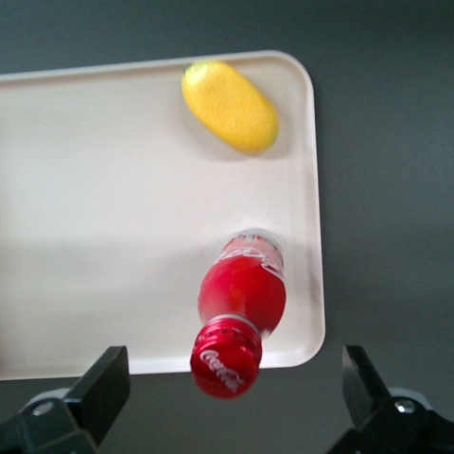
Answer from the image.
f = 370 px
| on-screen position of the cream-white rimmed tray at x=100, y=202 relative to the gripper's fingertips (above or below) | Above. |
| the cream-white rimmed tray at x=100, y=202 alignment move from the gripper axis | 13 cm left, 5 cm up. |
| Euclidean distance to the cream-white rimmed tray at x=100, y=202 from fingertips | 22 cm. |
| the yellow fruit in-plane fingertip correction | 1 cm left, 13 cm up. |
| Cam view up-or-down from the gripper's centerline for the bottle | Up. |
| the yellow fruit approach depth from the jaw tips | 12 cm. |
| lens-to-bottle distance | 19 cm. |
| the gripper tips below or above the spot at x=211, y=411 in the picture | Above. |
